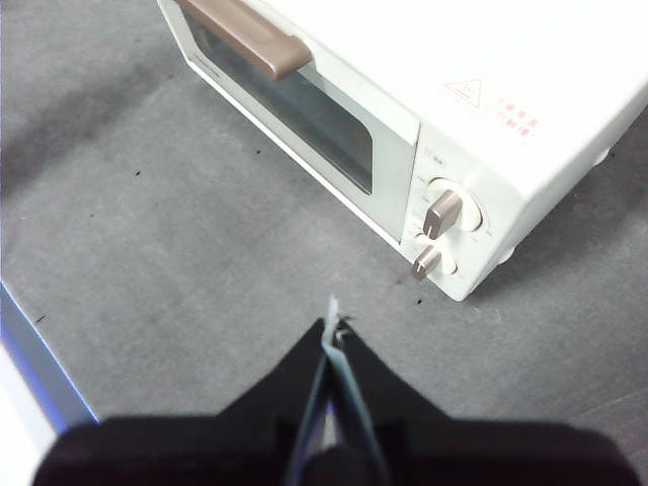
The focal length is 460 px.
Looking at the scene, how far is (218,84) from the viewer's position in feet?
1.480

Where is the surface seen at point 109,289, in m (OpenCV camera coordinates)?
(-0.198, 0.042, 0.408)

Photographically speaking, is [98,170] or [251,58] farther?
[98,170]

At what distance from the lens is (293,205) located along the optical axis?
432mm

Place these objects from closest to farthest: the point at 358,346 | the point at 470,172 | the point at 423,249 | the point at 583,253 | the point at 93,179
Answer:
the point at 358,346 < the point at 470,172 < the point at 423,249 < the point at 583,253 < the point at 93,179

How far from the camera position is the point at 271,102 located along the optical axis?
38.1cm

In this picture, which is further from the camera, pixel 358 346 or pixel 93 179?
pixel 93 179

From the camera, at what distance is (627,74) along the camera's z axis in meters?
0.224

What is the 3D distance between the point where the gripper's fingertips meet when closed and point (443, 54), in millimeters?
169

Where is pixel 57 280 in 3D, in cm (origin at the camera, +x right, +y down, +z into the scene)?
(-24.8, 3.5, 41.4)

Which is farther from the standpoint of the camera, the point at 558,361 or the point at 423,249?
the point at 558,361

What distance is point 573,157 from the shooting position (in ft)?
0.688

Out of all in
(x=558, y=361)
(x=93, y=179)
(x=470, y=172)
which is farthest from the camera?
(x=93, y=179)

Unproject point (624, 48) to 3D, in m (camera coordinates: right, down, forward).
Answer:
(0.147, -0.098, 0.230)

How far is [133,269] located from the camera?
41.4cm

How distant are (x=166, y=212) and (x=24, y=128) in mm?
197

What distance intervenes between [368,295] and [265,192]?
0.141m

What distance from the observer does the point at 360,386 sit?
90 millimetres

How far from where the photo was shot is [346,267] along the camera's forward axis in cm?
40.4

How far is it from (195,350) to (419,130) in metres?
0.263

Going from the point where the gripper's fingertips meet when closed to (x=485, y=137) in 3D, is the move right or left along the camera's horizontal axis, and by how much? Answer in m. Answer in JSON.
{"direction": "right", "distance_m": 0.072}

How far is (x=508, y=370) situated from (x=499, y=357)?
0.011 meters

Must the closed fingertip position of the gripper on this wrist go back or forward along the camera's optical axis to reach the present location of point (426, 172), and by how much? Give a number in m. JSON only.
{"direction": "forward", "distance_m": 0.123}

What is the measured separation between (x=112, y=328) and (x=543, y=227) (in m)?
0.386

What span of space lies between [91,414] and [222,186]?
0.224 m

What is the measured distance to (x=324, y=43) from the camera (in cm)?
25.1

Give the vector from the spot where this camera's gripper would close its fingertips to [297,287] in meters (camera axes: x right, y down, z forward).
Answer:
(-0.031, 0.014, 0.266)
